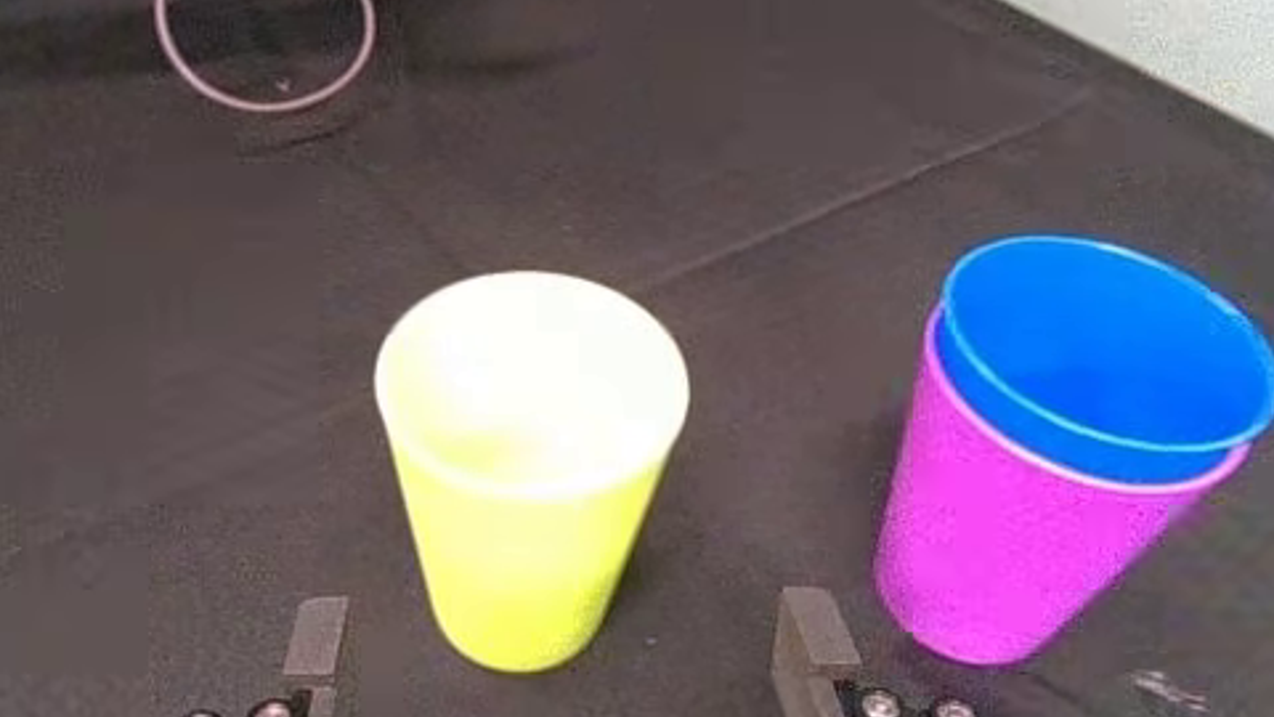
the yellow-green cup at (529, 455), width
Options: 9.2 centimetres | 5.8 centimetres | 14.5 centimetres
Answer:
5.8 centimetres
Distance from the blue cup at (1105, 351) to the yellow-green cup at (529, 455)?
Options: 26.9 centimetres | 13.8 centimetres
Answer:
13.8 centimetres
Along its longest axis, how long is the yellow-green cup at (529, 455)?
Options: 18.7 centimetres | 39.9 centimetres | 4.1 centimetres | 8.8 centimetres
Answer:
8.8 centimetres
